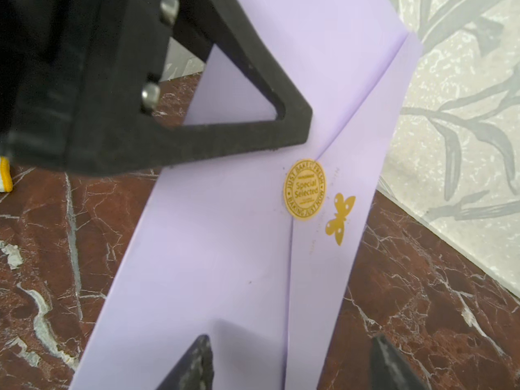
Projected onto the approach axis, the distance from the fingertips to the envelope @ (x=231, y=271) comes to 2 cm.
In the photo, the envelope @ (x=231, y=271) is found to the left of the gripper.
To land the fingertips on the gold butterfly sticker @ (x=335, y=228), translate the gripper 2 cm to the right, 1 cm up and 5 cm forward.
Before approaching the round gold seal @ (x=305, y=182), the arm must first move 1 cm to the right and 4 cm up.
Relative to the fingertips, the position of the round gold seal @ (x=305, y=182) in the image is higher.
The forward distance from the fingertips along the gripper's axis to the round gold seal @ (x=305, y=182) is 5 cm.
